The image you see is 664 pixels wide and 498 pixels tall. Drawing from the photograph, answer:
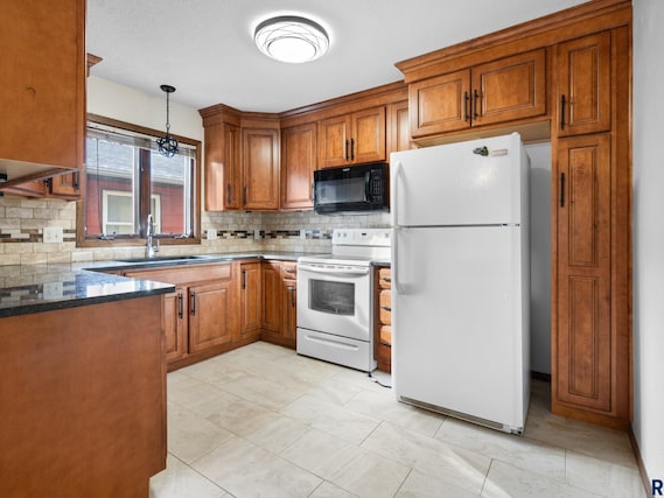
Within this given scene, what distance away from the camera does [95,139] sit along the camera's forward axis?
294 cm

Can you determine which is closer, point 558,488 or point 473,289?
point 558,488

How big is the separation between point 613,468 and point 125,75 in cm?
400

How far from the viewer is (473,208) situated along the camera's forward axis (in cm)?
205

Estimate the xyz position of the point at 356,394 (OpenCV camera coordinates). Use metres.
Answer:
(0.17, 1.01, 2.51)

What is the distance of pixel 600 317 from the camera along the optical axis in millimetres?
2047

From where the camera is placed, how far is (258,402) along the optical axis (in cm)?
239

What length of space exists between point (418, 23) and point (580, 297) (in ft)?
6.20

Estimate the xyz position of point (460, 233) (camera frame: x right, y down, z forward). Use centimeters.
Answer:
(74, -9, 209)

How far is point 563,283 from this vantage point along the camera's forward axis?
7.05ft

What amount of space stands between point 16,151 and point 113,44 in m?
1.83

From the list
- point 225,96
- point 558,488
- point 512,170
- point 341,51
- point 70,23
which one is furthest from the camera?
point 225,96

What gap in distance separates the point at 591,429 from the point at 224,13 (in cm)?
314

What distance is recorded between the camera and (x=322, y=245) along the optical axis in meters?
3.93

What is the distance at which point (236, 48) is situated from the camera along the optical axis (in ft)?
8.06

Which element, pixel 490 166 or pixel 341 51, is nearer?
pixel 490 166

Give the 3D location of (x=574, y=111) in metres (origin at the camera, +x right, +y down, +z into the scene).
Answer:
(1.41, -0.80, 2.09)

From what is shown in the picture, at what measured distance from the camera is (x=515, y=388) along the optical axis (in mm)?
1953

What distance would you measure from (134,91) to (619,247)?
148 inches

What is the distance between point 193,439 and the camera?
6.48 feet

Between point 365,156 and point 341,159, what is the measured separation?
266mm

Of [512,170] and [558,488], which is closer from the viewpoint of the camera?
[558,488]

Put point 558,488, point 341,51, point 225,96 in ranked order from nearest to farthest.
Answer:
point 558,488, point 341,51, point 225,96
